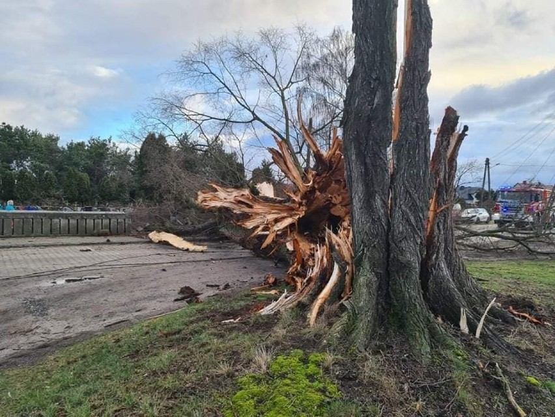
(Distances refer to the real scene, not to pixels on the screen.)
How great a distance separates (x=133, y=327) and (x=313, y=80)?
1402 cm

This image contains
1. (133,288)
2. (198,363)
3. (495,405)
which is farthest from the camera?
(133,288)

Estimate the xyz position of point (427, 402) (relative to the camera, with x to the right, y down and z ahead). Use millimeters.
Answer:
(874, 1126, 2299)

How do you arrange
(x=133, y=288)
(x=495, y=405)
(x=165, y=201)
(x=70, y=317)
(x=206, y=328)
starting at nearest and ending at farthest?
1. (x=495, y=405)
2. (x=206, y=328)
3. (x=70, y=317)
4. (x=133, y=288)
5. (x=165, y=201)

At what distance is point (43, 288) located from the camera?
6328 mm

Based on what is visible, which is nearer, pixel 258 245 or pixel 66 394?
pixel 66 394

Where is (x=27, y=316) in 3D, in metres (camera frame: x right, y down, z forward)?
(-3.13, 1.34, 4.93)

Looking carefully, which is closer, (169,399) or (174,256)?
(169,399)

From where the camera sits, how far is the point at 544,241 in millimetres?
9578

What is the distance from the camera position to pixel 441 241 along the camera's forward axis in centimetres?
346

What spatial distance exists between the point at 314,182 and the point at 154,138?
14.4 metres

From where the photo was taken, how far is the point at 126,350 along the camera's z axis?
3422mm

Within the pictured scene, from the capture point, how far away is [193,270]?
817 centimetres

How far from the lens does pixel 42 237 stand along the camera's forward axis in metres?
12.5

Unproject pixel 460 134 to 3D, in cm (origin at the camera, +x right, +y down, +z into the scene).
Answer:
(174, -70, 376)

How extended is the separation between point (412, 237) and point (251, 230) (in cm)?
647

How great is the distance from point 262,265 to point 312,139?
11.5ft

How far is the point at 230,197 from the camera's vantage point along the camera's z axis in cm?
832

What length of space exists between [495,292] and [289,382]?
3.71m

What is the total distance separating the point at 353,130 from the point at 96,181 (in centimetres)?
3595

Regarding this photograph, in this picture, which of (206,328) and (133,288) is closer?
(206,328)

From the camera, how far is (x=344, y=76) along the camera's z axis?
52.0 feet

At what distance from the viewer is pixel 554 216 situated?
32.8 ft
